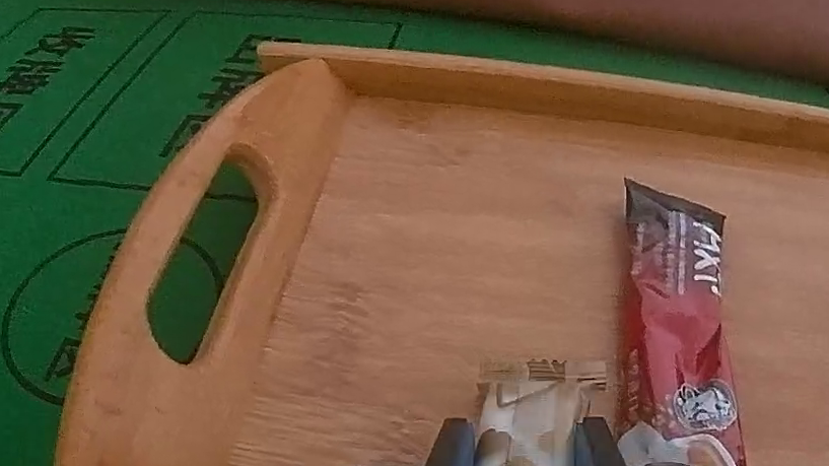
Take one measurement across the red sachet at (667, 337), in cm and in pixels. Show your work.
Actual size ≈ 2.8 cm
Edge pixels: (620, 342), (722, 332)
Size in the image = √((722 − 620)² + (342 − 332)²) = 102 px
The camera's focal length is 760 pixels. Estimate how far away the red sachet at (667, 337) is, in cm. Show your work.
Distance from the camera = focal length × actual size / size in the image = 760 × 2.8 / 102 = 20.9 cm
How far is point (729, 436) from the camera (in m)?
0.17
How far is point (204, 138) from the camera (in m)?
0.21
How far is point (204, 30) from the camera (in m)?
0.35
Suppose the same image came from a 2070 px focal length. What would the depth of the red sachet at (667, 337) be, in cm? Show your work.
Distance from the camera = focal length × actual size / size in the image = 2070 × 2.8 / 102 = 56.8 cm
